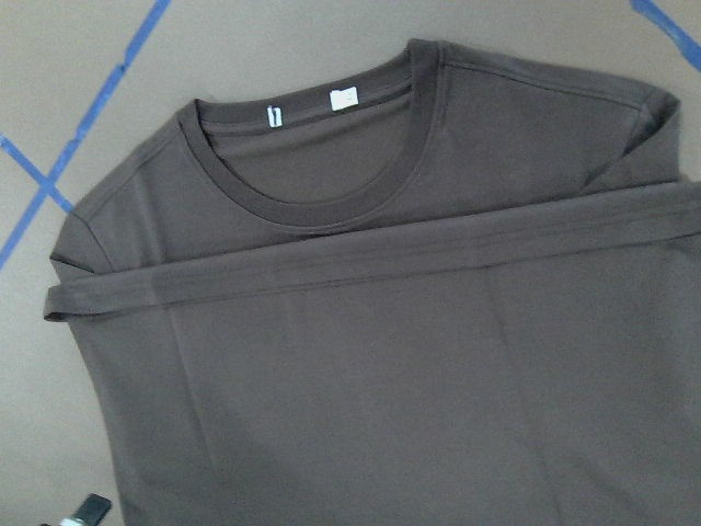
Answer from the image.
Judging by depth only, is the surface at (200, 77) nearer to the viewer than the surface at (544, 49)? (Y/N) -> N
